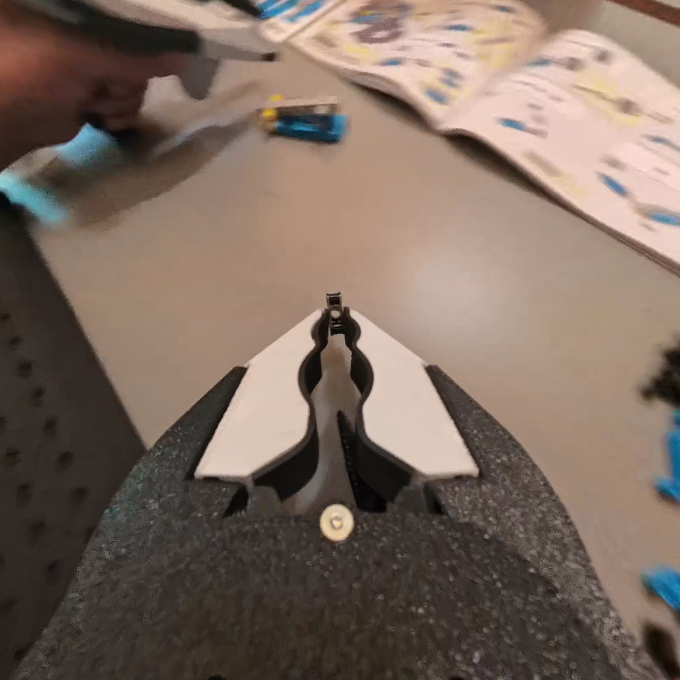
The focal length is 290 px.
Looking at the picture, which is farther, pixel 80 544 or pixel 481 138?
pixel 481 138

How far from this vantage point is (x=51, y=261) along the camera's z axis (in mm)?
220

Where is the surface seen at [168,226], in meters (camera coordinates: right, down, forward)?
(-0.132, -0.087, 0.220)

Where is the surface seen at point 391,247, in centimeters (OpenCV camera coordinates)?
(3.5, -6.3, 19.4)

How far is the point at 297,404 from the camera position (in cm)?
8.1

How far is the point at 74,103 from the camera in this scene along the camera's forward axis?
19.9 cm

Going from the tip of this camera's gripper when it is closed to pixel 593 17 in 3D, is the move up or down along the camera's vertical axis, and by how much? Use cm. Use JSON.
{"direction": "up", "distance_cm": 25.7}

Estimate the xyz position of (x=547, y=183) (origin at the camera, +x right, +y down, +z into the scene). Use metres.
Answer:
(0.137, -0.103, 0.189)

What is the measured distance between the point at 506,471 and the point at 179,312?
202 millimetres

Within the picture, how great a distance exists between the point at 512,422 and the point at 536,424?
0.01 m

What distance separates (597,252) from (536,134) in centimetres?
9.3

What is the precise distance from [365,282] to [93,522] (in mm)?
193

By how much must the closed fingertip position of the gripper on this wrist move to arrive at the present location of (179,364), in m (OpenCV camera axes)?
(-0.102, 0.031, 0.030)

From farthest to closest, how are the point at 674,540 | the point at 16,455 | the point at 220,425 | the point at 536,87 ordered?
the point at 536,87 > the point at 16,455 > the point at 674,540 > the point at 220,425

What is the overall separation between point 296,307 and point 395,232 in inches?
3.36

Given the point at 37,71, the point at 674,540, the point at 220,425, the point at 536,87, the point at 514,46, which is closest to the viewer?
the point at 220,425

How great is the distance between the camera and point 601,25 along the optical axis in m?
0.24

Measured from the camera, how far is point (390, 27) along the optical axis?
258 millimetres

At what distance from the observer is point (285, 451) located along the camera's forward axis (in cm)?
6.8

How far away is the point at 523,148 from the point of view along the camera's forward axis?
194mm

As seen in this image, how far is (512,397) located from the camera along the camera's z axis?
0.513 feet

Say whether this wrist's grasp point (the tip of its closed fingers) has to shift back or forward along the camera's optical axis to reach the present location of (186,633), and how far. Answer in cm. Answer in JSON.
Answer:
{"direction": "back", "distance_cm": 11.3}

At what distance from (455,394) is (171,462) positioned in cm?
7.6

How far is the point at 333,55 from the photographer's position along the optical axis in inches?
10.15

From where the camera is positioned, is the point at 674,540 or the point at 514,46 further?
the point at 514,46

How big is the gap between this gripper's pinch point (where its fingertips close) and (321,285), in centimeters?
4.5
